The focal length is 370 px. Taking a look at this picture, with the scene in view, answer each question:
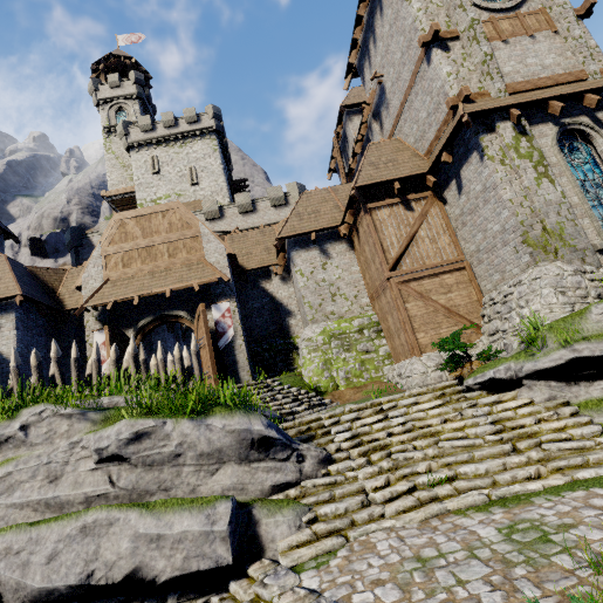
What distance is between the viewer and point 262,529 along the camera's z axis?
708cm

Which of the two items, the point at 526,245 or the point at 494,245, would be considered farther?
the point at 494,245

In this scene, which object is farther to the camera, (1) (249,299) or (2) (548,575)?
(1) (249,299)

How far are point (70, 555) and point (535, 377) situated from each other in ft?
33.2

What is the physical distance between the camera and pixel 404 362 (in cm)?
1331

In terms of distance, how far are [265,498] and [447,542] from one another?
11.5ft

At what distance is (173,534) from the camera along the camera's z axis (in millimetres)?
6268

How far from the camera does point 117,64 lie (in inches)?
1969

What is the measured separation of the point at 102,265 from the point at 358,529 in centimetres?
1475

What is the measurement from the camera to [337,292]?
16.5 metres

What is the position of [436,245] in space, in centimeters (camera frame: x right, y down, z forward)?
(497, -212, 1396)

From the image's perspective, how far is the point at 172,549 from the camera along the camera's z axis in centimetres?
625

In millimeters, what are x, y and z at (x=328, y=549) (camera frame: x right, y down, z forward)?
(456, 4303, 6742)

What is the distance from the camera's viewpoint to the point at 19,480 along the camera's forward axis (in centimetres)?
689

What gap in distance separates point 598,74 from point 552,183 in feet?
16.3

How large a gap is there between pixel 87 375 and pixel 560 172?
1524 cm

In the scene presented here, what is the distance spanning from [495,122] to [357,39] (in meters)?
9.52

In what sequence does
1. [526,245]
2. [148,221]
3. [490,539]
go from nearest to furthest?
[490,539], [526,245], [148,221]

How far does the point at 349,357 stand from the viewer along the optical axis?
15165 millimetres

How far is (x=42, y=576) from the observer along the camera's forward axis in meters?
5.91

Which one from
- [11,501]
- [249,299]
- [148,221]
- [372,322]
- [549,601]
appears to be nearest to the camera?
[549,601]

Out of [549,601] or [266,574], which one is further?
[266,574]

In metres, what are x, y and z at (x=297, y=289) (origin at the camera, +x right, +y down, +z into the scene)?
(-0.19, -0.58, 17.29)
